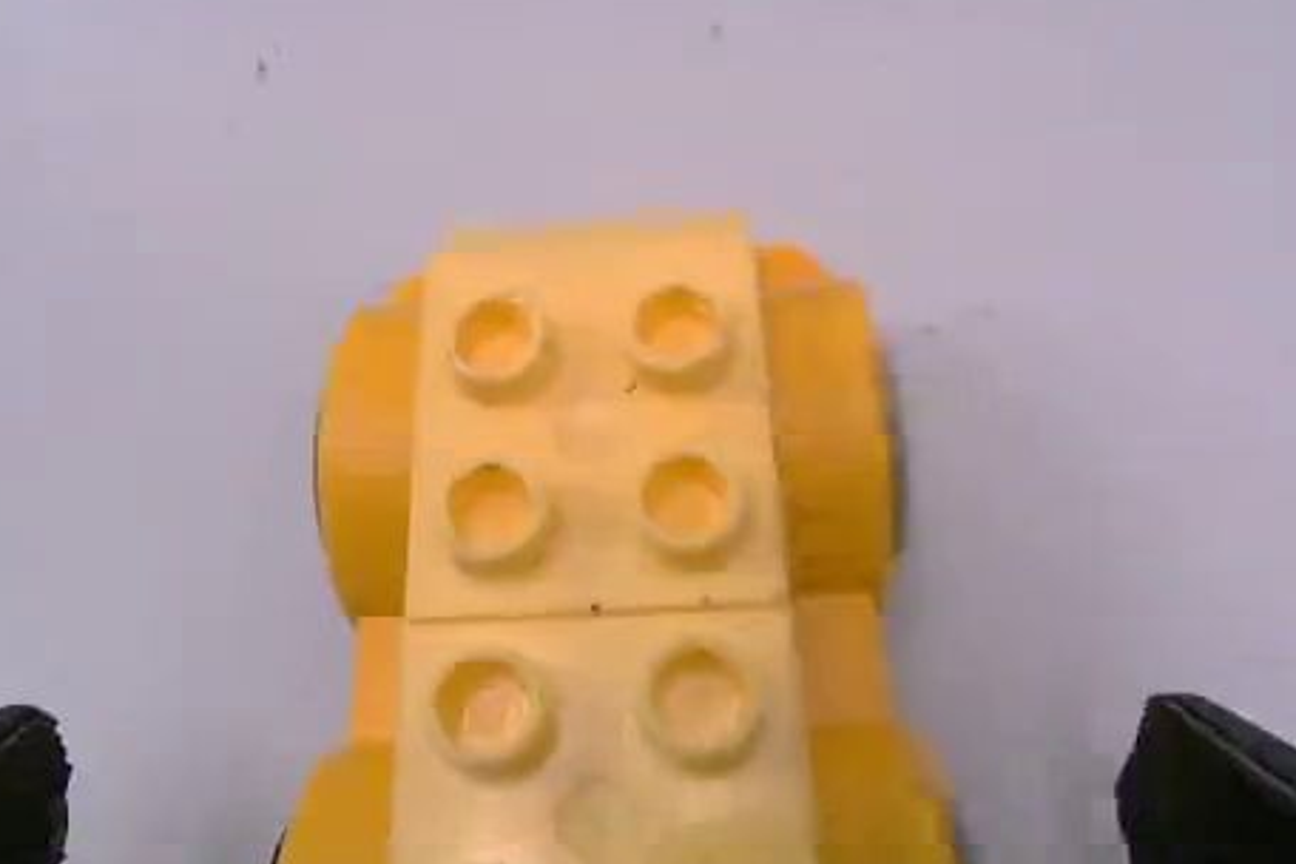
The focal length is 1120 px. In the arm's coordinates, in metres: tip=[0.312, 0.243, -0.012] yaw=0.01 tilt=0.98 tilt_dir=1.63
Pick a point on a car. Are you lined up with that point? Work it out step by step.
Car: pixel (606, 603)
Where the gripper would land if lowered vertically: (602, 765)
Gap right in the image ≈ 0.001 m
Gap up in the image ≈ 0.011 m
Image right, in the arm's axes = (cos(yaw), sin(yaw)) = (cos(0.01), sin(0.01)) = (1.000, 0.010)
Image up, in the arm's axes = (-sin(yaw), cos(yaw)) = (-0.010, 1.000)
Move = gap right · image right + gap up · image up = 0.001 · (1.000, 0.010) + 0.011 · (-0.010, 1.000) = (0.001, 0.011) m
New position = tip + move = (0.312, 0.243) + (0.001, 0.011) = (0.313, 0.254) m
Distance to move = √(0.001² + 0.011²) = 0.011 m
Lined up (within 0.02 m)? 0.011 < 0.02, so yes
